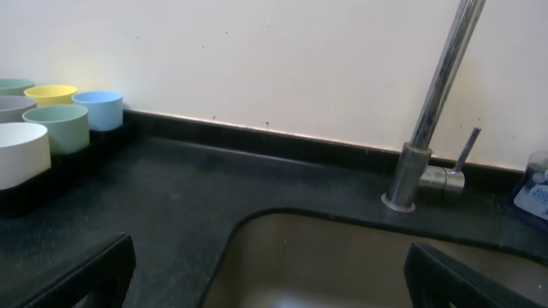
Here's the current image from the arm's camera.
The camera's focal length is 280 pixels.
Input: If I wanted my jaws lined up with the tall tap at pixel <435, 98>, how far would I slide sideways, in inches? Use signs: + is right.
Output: 7.6
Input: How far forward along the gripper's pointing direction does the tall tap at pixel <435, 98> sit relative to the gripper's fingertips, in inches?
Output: 10.4
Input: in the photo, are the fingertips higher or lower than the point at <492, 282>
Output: higher
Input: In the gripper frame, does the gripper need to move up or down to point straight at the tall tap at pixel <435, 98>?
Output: down
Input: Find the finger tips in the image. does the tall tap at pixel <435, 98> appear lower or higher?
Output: higher
